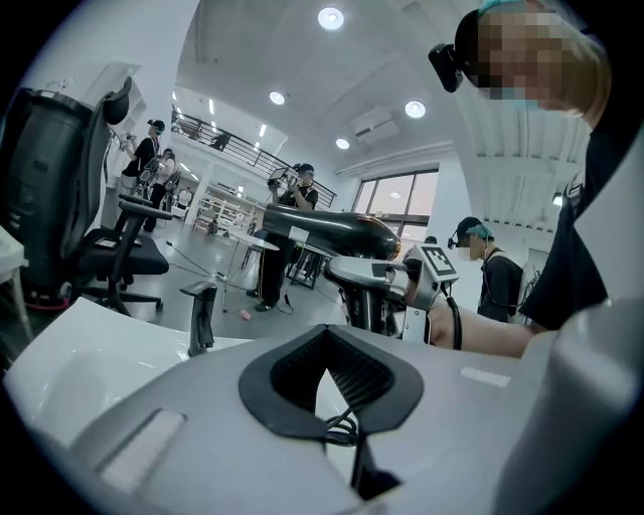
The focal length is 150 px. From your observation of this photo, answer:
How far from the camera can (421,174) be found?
3866mm

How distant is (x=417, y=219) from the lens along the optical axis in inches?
145.31

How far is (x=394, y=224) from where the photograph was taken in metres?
4.270

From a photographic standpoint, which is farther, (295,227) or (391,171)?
(391,171)

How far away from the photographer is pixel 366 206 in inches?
207.76

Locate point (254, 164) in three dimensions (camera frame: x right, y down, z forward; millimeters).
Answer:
(-2340, -2929, 4360)

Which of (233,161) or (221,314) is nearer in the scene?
(221,314)

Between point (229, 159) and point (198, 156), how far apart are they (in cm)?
103.1

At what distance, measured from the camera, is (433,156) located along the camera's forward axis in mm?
3267

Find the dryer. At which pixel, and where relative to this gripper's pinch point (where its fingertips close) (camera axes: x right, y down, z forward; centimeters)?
(323, 226), offset (-0.9, -9.2, 11.4)

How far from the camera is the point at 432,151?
3.134 metres

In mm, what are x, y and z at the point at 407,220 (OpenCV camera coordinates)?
(2329, -894, 3928)

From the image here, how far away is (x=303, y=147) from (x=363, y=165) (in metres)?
2.340

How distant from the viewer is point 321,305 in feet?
7.303

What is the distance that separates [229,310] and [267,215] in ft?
4.161

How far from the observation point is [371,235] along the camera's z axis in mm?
232

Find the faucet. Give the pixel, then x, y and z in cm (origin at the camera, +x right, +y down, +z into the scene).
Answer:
(202,314), at (-22.0, 11.2, 21.9)

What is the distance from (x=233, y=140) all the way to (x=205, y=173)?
144.2cm

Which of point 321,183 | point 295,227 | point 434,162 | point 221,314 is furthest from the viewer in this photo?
point 321,183
